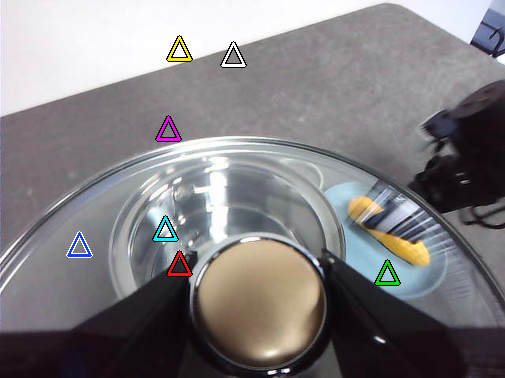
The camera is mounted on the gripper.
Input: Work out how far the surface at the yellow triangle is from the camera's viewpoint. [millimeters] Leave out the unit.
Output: 775
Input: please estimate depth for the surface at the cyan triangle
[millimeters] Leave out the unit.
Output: 201
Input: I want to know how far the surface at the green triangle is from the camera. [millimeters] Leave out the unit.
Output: 495
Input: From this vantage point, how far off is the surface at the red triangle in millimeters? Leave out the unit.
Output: 118
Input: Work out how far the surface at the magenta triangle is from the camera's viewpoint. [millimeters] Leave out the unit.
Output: 661
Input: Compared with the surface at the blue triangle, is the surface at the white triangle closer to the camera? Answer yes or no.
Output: no
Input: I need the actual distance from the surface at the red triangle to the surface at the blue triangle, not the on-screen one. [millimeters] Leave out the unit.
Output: 106
